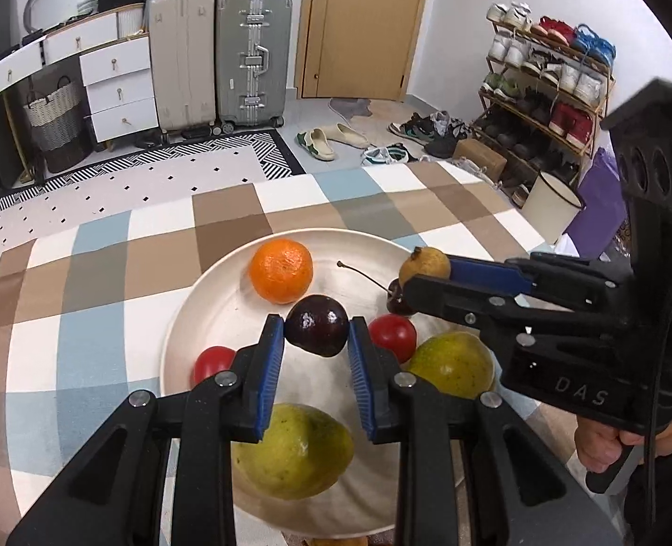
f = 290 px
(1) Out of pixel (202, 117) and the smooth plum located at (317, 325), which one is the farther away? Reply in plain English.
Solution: Between pixel (202, 117) and the smooth plum located at (317, 325), the more distant from the lens is pixel (202, 117).
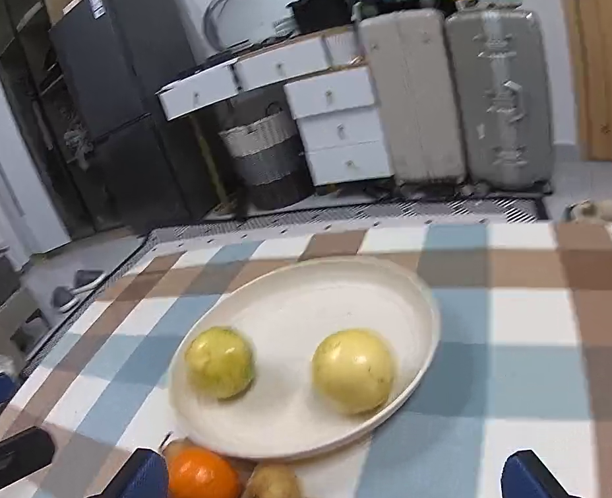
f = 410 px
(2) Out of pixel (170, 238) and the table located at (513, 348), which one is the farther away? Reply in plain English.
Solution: Between pixel (170, 238) and the table located at (513, 348), the more distant from the lens is pixel (170, 238).
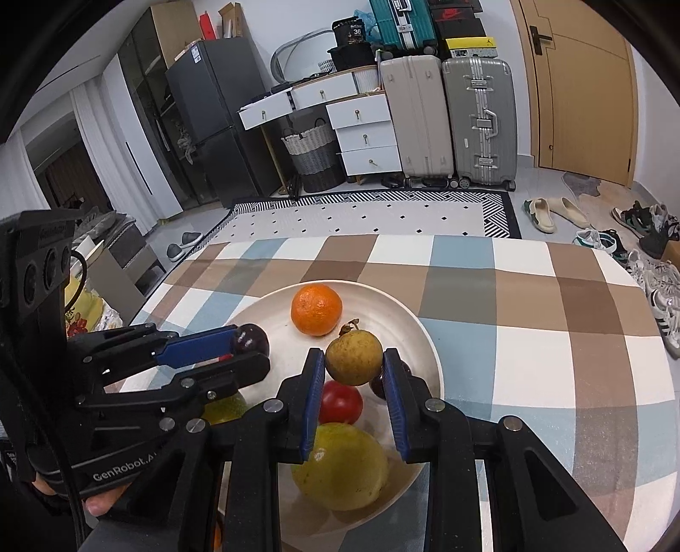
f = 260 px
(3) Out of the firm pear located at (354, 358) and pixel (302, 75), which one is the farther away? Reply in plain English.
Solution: Between the firm pear located at (354, 358) and pixel (302, 75), the more distant from the lens is pixel (302, 75).
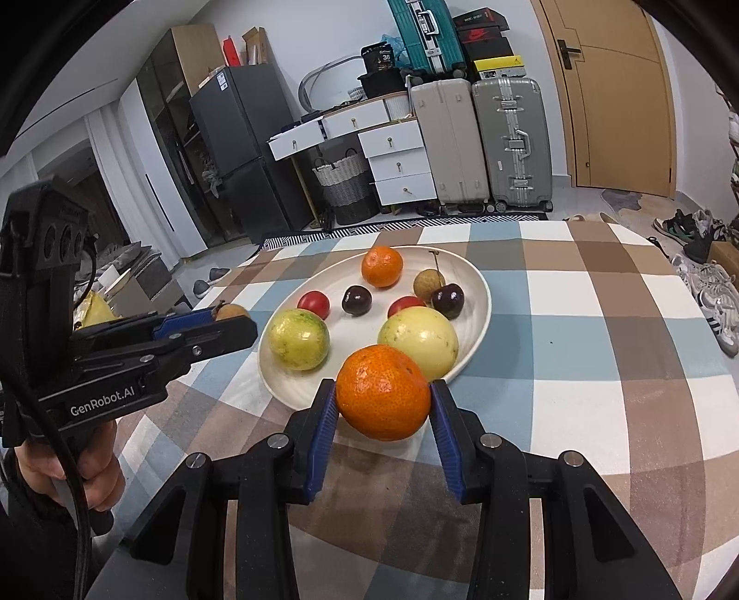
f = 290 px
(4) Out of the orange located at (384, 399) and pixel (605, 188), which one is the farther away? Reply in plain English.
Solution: Between the orange located at (384, 399) and pixel (605, 188), the more distant from the lens is pixel (605, 188).
